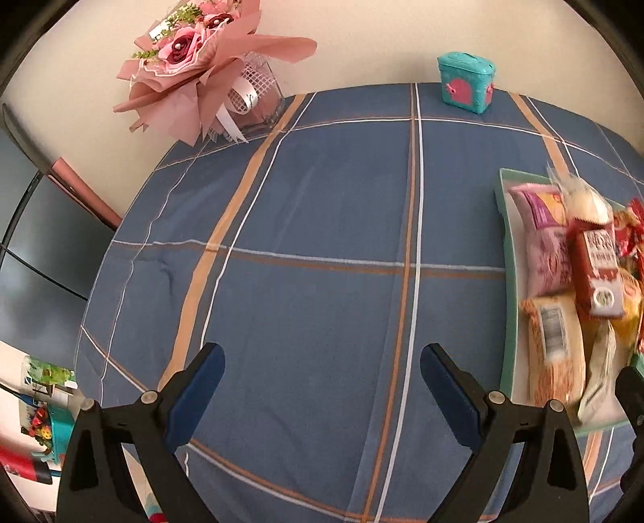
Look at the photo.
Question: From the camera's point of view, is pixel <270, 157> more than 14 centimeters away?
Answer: Yes

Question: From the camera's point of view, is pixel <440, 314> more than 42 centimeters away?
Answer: No

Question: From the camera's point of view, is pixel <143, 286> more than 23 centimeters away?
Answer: Yes

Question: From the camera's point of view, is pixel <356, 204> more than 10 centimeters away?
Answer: Yes

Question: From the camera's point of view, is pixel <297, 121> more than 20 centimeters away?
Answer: Yes

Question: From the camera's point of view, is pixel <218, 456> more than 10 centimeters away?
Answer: Yes

